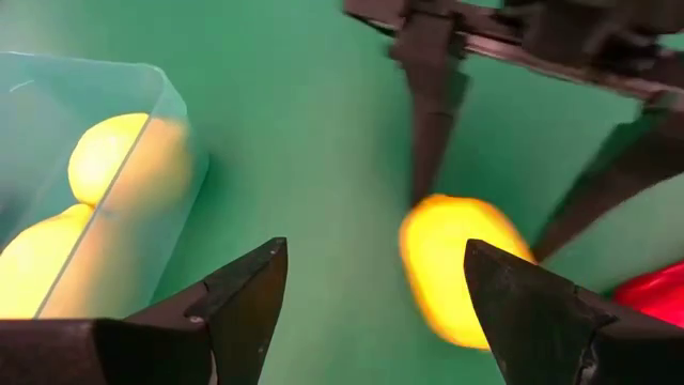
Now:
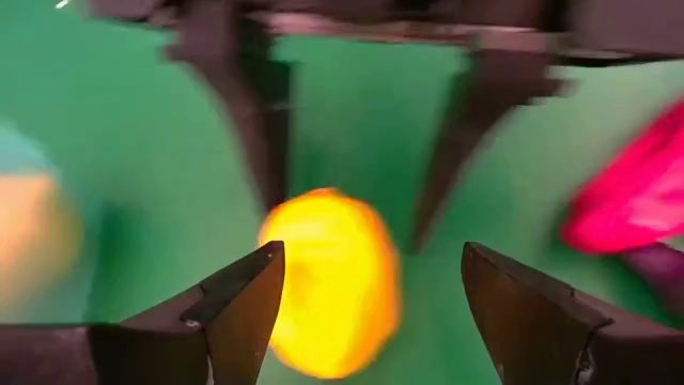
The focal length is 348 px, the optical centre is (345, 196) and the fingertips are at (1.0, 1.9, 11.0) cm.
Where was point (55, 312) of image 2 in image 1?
[143, 253]
